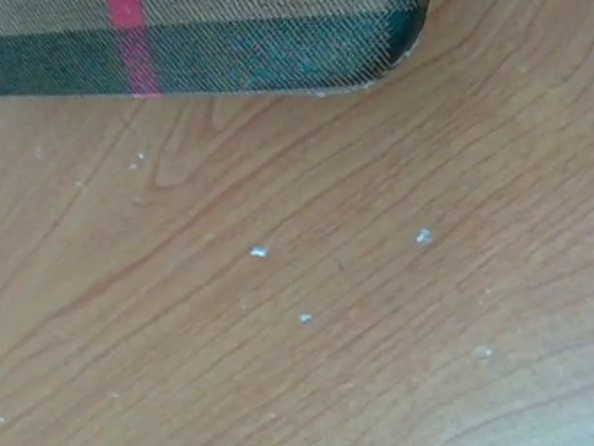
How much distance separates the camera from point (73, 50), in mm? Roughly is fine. approximately 177 mm
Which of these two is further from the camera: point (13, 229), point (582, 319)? point (13, 229)
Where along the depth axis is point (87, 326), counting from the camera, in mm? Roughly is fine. approximately 229 mm
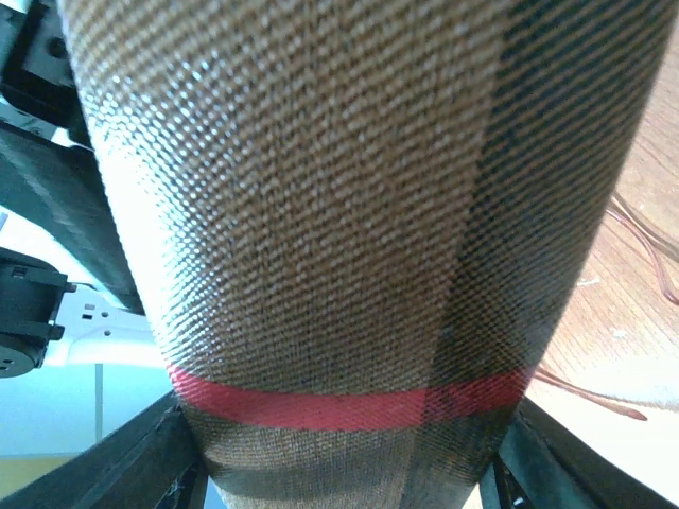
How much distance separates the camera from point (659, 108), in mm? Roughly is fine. approximately 236 mm
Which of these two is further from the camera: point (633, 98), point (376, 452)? point (376, 452)
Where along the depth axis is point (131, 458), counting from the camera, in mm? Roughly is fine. approximately 61 mm
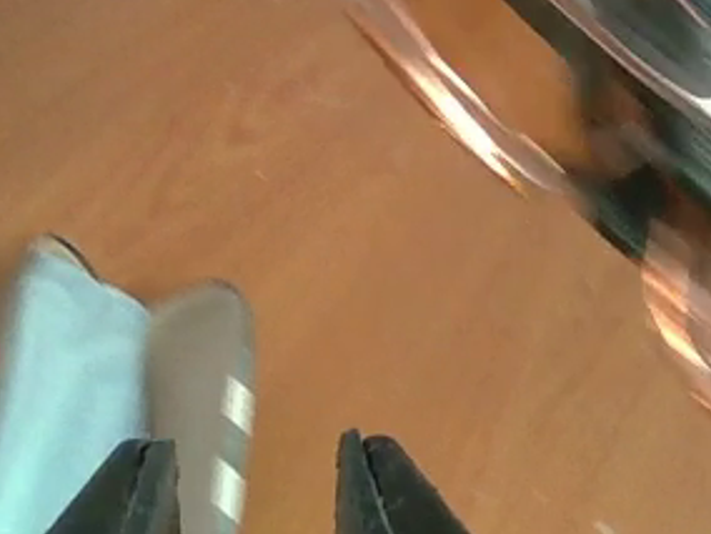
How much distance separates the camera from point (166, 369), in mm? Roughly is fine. approximately 374 mm
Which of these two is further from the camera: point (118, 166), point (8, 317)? point (118, 166)
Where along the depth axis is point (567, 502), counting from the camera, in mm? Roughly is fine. approximately 433 mm
